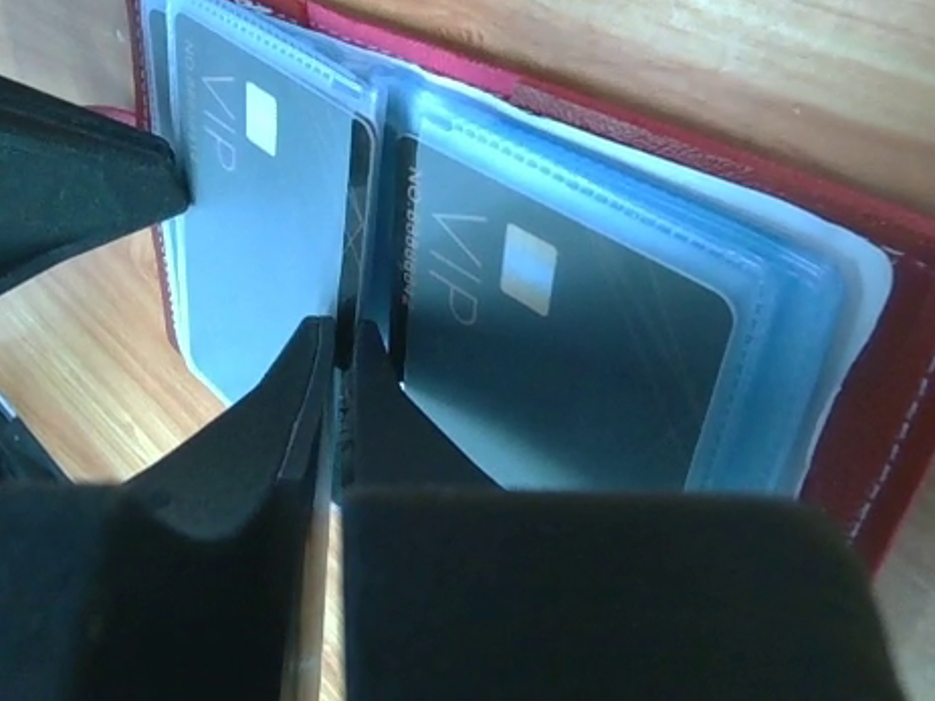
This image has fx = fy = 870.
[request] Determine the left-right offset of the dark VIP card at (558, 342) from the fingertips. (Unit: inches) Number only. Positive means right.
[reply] 1.2
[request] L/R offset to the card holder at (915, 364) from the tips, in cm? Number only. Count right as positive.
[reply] 6.2
